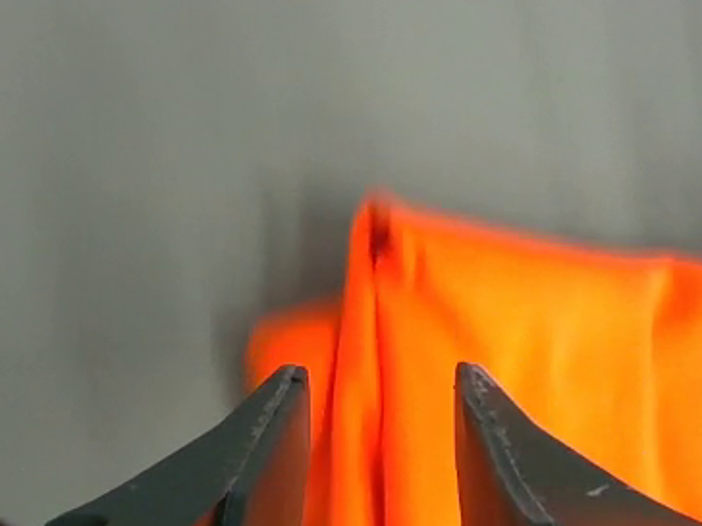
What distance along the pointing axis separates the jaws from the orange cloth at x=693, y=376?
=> Something like 0.063 metres.
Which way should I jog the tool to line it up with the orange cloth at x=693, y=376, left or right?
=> From what I can see, right.
